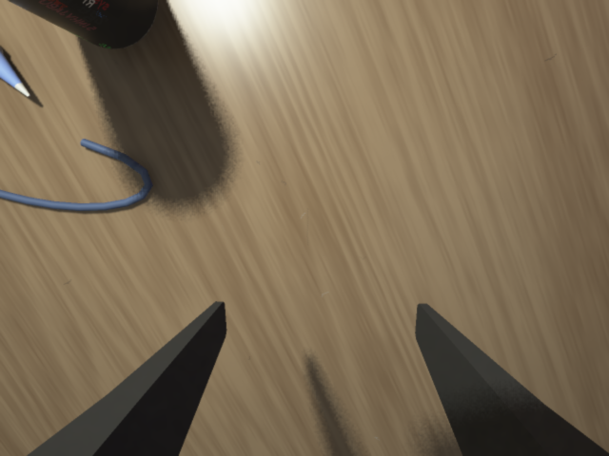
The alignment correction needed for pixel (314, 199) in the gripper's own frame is 0.3 cm to the left and 3.0 cm up.
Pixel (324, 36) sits 15.0 cm from the gripper's fingertips.
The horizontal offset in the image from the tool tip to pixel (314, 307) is 0.3 cm to the left.
